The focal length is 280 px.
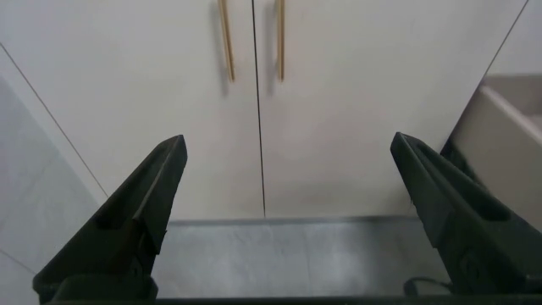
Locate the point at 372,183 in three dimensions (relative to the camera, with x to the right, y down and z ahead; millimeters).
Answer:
(245, 69, 658)

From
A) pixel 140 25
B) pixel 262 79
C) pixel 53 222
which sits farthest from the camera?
pixel 53 222

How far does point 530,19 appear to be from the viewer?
0.40 meters

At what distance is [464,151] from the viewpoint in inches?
22.10

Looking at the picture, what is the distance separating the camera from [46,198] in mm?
527

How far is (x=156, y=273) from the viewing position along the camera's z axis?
747mm

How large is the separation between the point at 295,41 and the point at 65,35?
336mm

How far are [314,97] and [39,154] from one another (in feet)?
1.71

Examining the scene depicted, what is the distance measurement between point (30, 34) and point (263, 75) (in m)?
0.34

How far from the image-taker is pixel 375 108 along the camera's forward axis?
19.93 inches

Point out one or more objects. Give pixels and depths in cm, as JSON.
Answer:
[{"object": "cabinet doors", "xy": [356, 101], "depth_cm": 49.4}]

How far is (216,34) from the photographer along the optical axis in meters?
0.40

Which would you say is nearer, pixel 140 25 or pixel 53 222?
pixel 140 25

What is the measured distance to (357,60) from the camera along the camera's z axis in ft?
1.44

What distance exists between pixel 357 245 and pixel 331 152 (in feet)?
1.20

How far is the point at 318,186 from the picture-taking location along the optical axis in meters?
0.66

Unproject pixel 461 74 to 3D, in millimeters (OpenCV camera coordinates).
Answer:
(324, -136, 461)

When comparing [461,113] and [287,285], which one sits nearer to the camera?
[461,113]
